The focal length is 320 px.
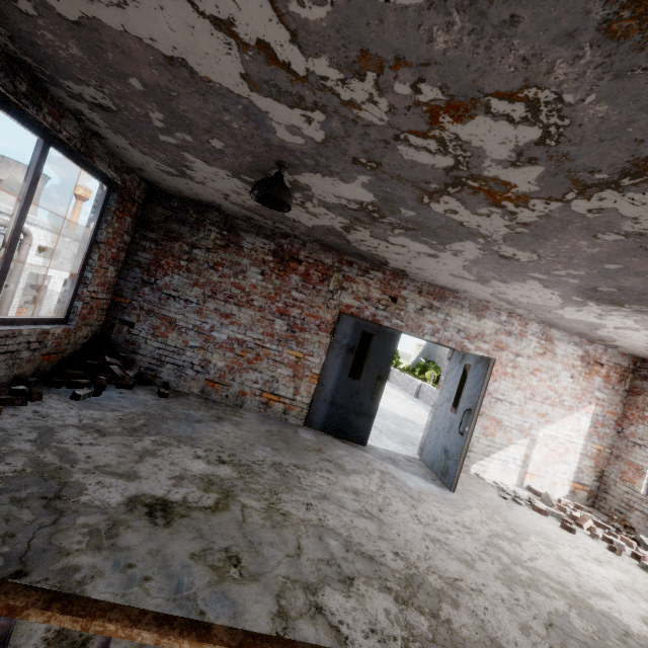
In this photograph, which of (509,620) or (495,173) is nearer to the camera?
(495,173)

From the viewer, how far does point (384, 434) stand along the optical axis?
7.07m

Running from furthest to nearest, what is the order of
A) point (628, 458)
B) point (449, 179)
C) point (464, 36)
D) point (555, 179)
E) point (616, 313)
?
point (628, 458), point (616, 313), point (449, 179), point (555, 179), point (464, 36)

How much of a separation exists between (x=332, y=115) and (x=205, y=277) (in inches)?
162

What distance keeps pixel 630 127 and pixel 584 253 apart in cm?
172

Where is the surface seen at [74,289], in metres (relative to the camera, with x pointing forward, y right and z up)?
(4.71, -3.63, 0.51)

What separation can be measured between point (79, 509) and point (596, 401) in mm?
8432

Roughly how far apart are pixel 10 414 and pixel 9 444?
0.65 m

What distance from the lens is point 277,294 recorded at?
229 inches

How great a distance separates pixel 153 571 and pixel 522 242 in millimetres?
4023

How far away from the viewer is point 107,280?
5262 mm

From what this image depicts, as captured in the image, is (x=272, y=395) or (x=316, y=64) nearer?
(x=316, y=64)

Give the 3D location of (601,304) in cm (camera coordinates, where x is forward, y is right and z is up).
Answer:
(421, 361, 26)

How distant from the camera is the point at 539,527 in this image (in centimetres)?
473

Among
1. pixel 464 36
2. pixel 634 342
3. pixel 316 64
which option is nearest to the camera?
pixel 464 36

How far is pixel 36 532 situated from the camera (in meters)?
2.06

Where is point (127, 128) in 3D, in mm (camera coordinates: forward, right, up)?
(3486, -2119, 2108)

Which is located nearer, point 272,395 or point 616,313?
point 616,313

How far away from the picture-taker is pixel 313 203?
12.8 ft

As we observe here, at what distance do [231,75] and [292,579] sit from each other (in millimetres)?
3518

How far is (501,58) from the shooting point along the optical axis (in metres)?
1.47

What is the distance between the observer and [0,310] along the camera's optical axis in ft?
83.5

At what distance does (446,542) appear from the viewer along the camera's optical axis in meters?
3.51
